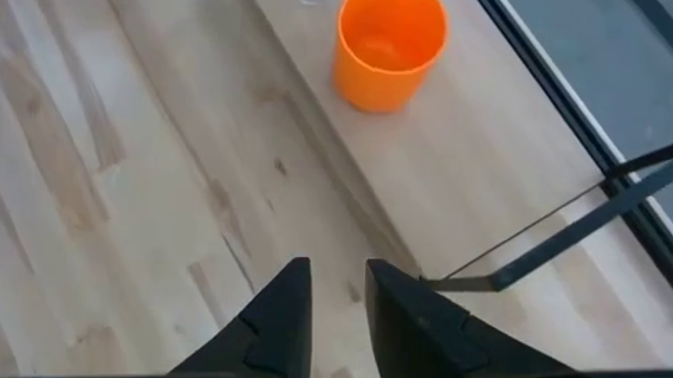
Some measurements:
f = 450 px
- lateral correction for the mug near <389, 38>: right
- vertical error from the gripper's centerline to the mug near <389, 38>, wrist view: up 5 cm
